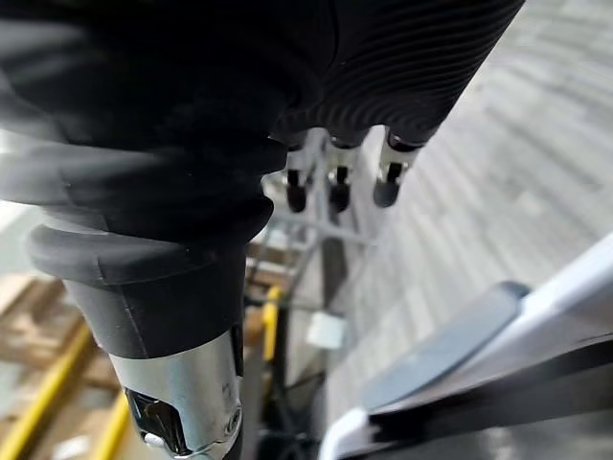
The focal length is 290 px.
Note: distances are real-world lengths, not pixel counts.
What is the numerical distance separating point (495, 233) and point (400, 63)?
2.911 feet

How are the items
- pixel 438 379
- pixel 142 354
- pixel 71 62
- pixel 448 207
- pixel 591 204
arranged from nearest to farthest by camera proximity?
pixel 71 62
pixel 142 354
pixel 438 379
pixel 591 204
pixel 448 207

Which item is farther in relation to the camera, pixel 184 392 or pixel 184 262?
pixel 184 392

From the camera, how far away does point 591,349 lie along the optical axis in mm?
170

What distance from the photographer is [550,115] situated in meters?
0.737

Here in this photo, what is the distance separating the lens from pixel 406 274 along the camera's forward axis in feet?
3.462

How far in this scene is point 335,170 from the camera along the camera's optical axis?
0.150 m

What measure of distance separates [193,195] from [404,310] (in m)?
1.071

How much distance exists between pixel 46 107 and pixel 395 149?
4.65 inches

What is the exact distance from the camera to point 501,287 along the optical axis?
17.4 centimetres

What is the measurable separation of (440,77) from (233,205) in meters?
0.056

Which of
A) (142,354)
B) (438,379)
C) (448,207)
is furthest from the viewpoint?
(448,207)

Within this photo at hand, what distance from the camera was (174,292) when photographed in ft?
0.205

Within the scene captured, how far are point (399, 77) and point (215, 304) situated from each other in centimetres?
6.8

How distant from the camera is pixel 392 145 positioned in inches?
4.89

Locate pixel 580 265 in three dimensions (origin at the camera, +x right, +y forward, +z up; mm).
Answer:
(133, 135, -11)

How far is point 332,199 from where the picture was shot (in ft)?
0.569

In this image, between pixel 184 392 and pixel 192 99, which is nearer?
pixel 192 99

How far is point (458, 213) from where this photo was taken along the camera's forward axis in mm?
912

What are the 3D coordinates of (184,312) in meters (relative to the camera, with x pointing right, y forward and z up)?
(-0.026, 0.066, -0.016)

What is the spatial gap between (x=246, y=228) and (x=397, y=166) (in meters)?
0.103

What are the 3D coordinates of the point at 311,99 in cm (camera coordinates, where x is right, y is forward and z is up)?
(0.3, 6.4, 3.2)

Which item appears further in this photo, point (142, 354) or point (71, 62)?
point (142, 354)
